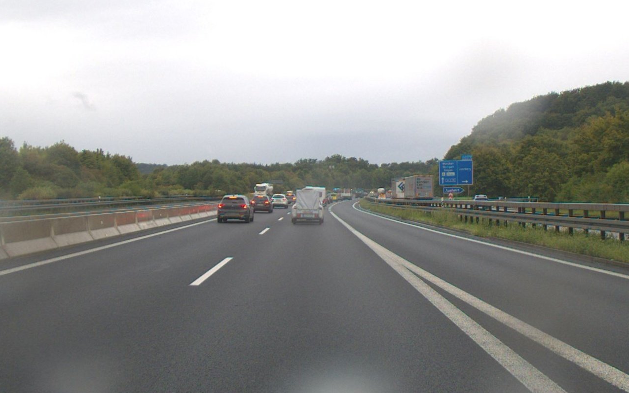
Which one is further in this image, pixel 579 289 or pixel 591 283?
pixel 591 283

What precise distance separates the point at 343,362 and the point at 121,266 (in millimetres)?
10422

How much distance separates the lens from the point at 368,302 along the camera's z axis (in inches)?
458

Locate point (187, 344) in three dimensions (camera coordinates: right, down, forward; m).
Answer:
(-1.33, 1.47, 8.34)

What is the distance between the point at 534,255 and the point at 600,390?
1548 centimetres

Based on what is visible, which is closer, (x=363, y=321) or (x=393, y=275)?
(x=363, y=321)

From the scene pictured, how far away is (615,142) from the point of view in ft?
223

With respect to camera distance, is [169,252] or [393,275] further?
[169,252]

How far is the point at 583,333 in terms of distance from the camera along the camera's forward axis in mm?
9024

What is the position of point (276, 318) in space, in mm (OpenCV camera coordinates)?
(-472, 1453, 9920)

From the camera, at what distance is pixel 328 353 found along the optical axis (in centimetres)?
773

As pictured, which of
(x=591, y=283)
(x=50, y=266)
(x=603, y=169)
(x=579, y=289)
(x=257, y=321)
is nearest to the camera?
(x=257, y=321)

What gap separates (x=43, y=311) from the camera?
34.6ft

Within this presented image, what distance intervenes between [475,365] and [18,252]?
14.1 m

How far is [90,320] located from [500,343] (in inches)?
191

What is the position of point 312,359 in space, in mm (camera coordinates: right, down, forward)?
(-18, 1469, 7512)

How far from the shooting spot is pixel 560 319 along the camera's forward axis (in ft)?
33.3

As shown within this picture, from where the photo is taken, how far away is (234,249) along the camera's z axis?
22667mm

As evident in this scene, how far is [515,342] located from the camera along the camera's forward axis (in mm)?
8470

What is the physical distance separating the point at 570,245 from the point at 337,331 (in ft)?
50.0

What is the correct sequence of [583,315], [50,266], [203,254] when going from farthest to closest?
[203,254] > [50,266] > [583,315]

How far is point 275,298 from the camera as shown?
1205 centimetres

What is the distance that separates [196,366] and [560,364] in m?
3.36
